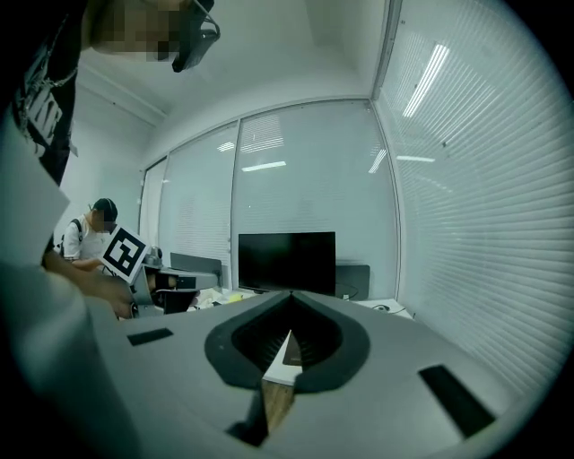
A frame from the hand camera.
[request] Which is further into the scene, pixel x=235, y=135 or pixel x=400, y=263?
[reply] pixel x=235, y=135
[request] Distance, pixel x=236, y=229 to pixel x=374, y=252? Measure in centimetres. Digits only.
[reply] 105.2
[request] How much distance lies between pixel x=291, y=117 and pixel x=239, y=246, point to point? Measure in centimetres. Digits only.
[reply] 117.6
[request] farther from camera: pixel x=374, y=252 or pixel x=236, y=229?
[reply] pixel x=236, y=229
